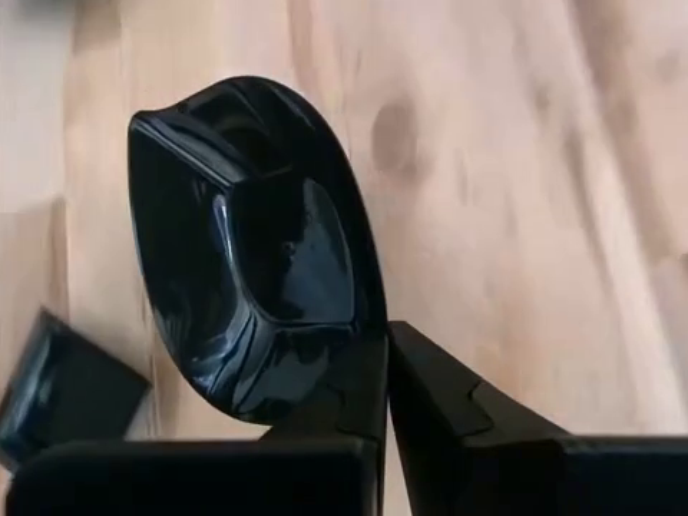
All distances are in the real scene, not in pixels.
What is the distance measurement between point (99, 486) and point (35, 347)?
186 mm

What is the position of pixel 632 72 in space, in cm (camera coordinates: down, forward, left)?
(-5.9, 14.5, -9.1)

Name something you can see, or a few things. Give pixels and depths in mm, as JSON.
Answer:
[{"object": "small rounded black dish", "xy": [255, 257], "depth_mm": 131}]

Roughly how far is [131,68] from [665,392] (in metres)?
0.243

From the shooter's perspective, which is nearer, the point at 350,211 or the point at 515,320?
the point at 350,211

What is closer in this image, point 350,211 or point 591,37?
point 350,211

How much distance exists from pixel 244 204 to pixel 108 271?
0.106 meters

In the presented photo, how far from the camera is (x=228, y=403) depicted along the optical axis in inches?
5.34

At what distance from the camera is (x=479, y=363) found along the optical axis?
146 millimetres

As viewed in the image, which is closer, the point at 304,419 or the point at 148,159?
the point at 304,419

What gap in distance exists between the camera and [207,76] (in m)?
0.199

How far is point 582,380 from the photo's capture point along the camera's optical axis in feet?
0.448

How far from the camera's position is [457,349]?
149 mm

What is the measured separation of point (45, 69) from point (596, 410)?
283 millimetres

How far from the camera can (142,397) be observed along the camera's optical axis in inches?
6.88

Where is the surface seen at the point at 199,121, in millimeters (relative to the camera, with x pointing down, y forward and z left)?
(-37, 126, 39)

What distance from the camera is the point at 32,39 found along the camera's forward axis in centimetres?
24.0

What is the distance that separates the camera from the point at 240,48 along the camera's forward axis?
0.196 m
